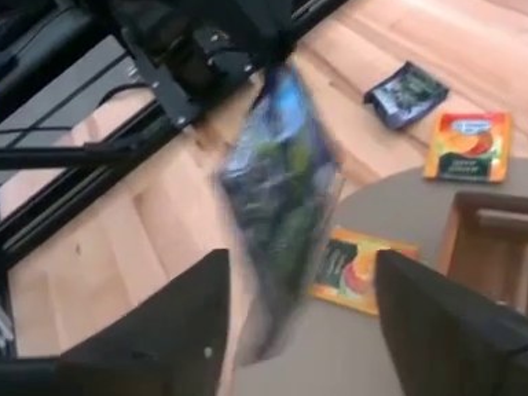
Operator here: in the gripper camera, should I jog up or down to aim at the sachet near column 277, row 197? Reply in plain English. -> Needs to go up.
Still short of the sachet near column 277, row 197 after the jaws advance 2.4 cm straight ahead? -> no
